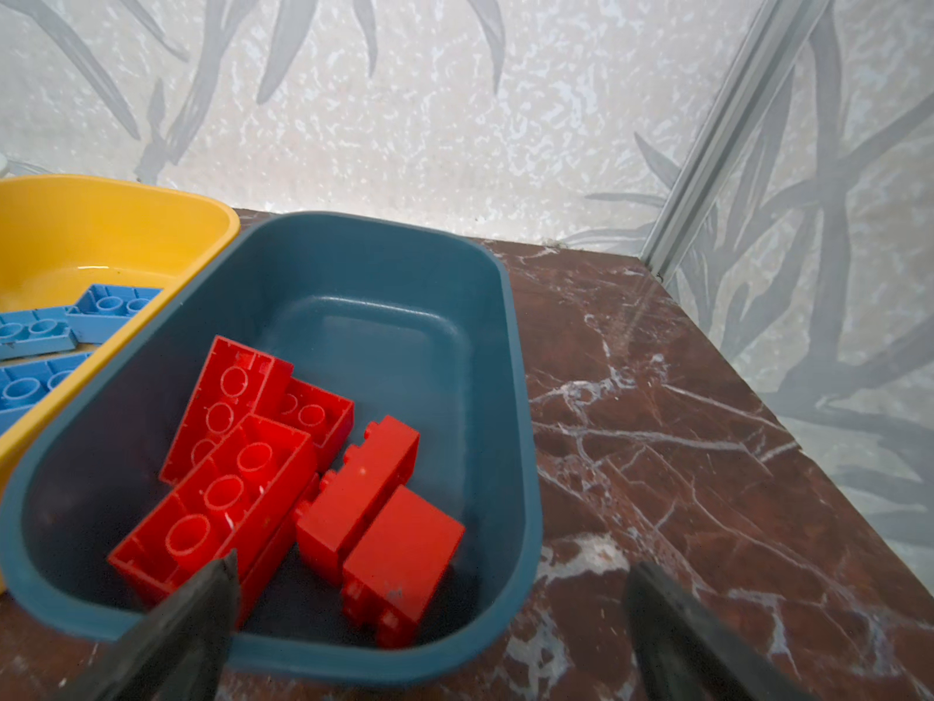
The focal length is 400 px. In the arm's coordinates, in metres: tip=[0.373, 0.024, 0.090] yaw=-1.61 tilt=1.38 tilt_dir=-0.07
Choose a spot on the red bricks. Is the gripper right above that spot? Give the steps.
Red bricks: pixel (268, 479)
Going straight down, the gripper lands at: (393, 687)
Offset right in the image ≈ -0.053 m
Offset up in the image ≈ 0.048 m
Image right, in the arm's axes = (cos(yaw), sin(yaw)) = (cos(-1.61), sin(-1.61)) = (-0.039, -0.999)
Image up, in the arm's axes = (-sin(yaw), cos(yaw)) = (0.999, -0.039)
Move = offset right × image right + offset up × image up = -0.053 × (-0.039, -0.999) + 0.048 × (0.999, -0.039) = (0.050, 0.051) m
New position = tip + move = (0.373, 0.024) + (0.050, 0.051) = (0.423, 0.075) m
Length of the move = √(0.050² + 0.051²) = 0.071 m
Lined up (within 0.02 m)? 0.071 ≥ 0.02, so no
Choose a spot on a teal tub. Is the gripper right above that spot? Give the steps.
Teal tub: pixel (394, 285)
Going straight down, the gripper lands at: (393, 687)
Offset right in the image ≈ -0.013 m
Offset up in the image ≈ 0.222 m
Image right, in the arm's axes = (cos(yaw), sin(yaw)) = (cos(-1.61), sin(-1.61)) = (-0.039, -0.999)
Image up, in the arm's axes = (-sin(yaw), cos(yaw)) = (0.999, -0.039)
Move = offset right × image right + offset up × image up = -0.013 × (-0.039, -0.999) + 0.222 × (0.999, -0.039) = (0.222, 0.004) m
New position = tip + move = (0.373, 0.024) + (0.222, 0.004) = (0.595, 0.028) m
Length of the move = √(0.222² + 0.004²) = 0.222 m
Lined up (within 0.02 m)? 0.222 ≥ 0.02, so no
